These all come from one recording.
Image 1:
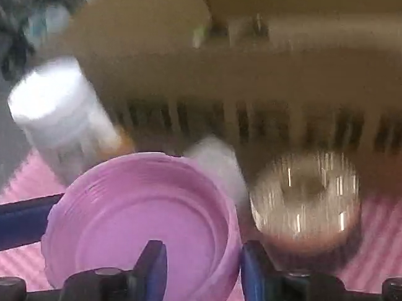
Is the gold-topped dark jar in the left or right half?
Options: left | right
right
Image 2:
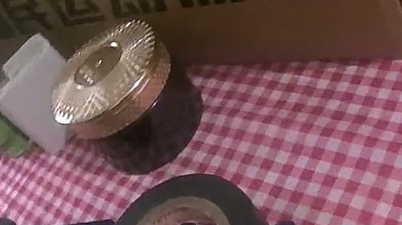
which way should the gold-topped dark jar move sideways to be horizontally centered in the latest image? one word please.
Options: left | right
right
